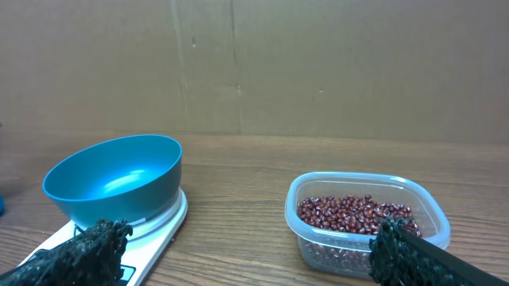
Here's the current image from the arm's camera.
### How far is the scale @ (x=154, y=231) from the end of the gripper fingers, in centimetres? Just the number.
27.3

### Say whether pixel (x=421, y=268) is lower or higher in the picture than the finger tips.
lower

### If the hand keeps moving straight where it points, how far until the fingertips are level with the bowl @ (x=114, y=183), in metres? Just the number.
0.260

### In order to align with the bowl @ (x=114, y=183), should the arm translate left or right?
left

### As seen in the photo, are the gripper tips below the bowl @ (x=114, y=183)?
yes

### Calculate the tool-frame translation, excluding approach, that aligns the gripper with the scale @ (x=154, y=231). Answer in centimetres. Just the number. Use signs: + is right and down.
[-12.5, 16.8]

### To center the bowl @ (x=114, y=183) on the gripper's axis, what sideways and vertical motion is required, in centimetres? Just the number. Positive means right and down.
[-21.5, 15.2]

